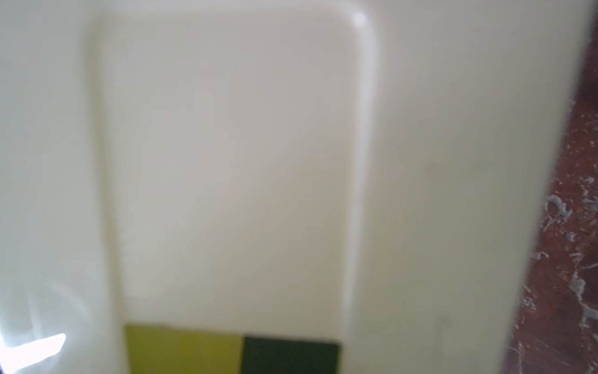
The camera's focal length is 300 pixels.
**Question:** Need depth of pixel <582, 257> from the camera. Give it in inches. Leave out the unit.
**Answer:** 8.0

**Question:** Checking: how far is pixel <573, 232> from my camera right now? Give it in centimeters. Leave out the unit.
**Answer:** 21.0

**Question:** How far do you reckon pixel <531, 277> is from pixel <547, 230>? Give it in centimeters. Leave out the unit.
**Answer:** 3.0

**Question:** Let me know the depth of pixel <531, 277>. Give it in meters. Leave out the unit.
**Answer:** 0.222

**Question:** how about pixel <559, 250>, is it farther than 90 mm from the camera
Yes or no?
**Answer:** yes

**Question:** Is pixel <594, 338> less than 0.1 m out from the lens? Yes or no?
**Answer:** no

